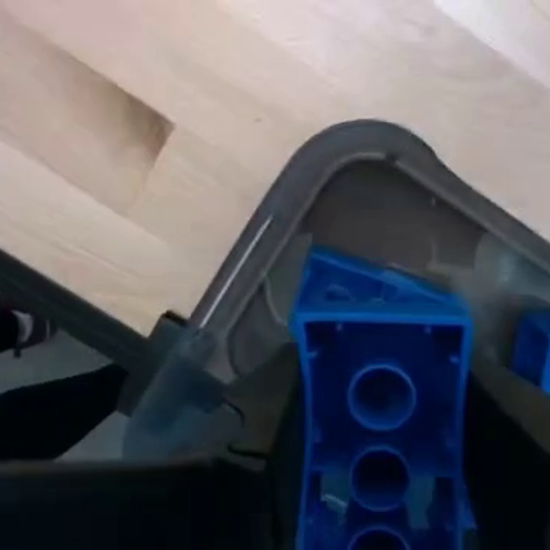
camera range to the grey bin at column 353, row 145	20 cm.
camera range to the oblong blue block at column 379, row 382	9 cm.
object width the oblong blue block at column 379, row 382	1 cm.
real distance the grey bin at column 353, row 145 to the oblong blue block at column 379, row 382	13 cm.
